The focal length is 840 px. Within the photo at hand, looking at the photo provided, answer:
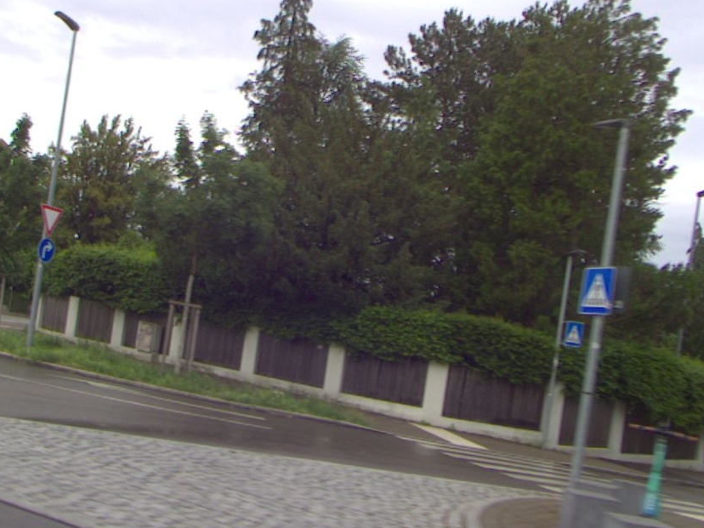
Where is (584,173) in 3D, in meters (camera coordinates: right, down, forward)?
(6.66, -2.48, 25.58)

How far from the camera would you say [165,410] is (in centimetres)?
1519

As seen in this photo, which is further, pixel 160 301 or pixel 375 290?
pixel 160 301

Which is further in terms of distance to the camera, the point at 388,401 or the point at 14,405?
the point at 388,401

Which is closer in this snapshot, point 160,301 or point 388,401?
point 388,401

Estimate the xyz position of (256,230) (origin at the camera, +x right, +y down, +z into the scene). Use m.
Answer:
(-2.25, -0.75, 19.55)

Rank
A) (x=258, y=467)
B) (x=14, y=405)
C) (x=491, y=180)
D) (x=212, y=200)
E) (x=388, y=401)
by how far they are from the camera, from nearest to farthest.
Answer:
(x=258, y=467) → (x=14, y=405) → (x=212, y=200) → (x=388, y=401) → (x=491, y=180)

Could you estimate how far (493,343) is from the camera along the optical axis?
22.1 metres

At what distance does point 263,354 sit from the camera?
80.5 ft

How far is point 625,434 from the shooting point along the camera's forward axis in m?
24.9

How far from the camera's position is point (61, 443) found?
370 inches

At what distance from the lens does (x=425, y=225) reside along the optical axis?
23506mm

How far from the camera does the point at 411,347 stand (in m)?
21.9

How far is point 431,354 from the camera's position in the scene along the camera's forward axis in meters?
21.9

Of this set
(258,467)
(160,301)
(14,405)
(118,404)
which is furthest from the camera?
(160,301)

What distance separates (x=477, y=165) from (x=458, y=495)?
14868 mm

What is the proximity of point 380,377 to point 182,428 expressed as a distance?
10.1 m

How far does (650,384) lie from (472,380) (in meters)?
5.74

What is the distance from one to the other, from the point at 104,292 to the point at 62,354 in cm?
1041

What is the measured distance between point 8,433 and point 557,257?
69.1ft

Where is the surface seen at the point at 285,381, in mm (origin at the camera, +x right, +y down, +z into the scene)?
(-1937, 3255, 23948)

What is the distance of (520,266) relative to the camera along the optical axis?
75.3 ft

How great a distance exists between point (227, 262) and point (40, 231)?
737 cm
